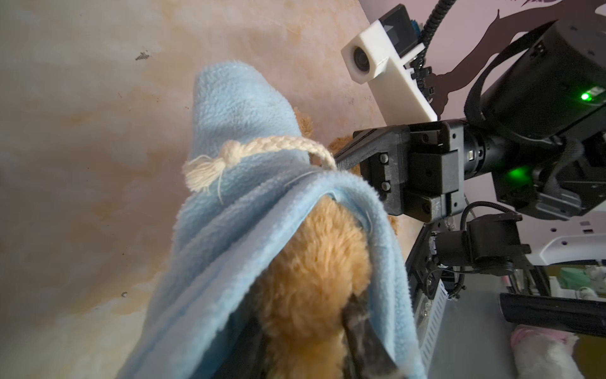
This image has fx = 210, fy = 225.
Input: Side of the cream drawstring at (205, 169) with respect to the end effector: left or right?
[1] left
[2] right
Output: 1
Input: Please tell me if, in the camera image, the end effector must shift up or down to be aimed at the cream drawstring at (205, 169).
[1] up
[2] down
Output: 1
Input: What forward distance along the gripper's axis separates the fingertips from the cream drawstring at (205, 169)?
[1] 2.5 centimetres
[2] 1.4 centimetres
Output: 2
